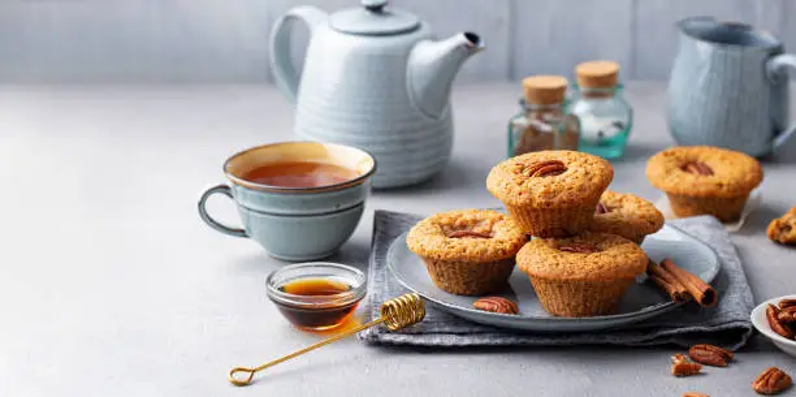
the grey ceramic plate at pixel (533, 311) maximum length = 0.20 m
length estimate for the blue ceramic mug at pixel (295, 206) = 0.11 m
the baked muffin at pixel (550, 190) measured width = 0.07 m
